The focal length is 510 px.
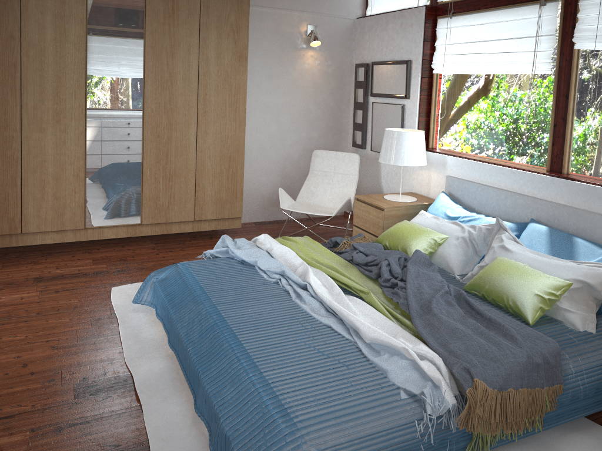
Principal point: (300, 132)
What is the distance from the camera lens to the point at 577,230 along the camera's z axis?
125 inches

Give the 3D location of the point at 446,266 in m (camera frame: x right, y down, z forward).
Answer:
(0.92, 0.85, 3.25)

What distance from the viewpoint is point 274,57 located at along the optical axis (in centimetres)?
526

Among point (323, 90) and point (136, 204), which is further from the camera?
point (323, 90)

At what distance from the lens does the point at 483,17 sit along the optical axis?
160 inches

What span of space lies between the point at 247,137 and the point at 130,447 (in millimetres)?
3437

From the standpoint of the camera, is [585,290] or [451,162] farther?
[451,162]

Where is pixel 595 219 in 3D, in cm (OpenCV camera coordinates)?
(177, 52, 307)

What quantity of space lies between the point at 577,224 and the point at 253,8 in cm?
343

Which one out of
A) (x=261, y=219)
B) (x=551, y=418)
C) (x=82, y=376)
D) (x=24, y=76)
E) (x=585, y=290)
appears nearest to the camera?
(x=551, y=418)

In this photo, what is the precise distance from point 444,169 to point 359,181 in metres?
1.36

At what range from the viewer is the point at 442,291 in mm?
2489

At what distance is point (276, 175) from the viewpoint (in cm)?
540

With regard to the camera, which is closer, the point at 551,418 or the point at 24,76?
the point at 551,418

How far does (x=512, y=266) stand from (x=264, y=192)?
9.86ft

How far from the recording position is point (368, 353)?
84.3 inches

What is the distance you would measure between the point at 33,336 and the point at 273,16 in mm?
3527

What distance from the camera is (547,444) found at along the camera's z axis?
209 cm

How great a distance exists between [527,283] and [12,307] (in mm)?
2984

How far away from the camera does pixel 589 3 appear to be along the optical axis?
3.27 meters

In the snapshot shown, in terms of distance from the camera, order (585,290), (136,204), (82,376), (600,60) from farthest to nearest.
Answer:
(136,204)
(600,60)
(585,290)
(82,376)

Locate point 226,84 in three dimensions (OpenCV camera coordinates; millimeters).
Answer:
(-646, -414, 4454)

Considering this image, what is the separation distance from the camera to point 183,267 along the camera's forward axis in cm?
312
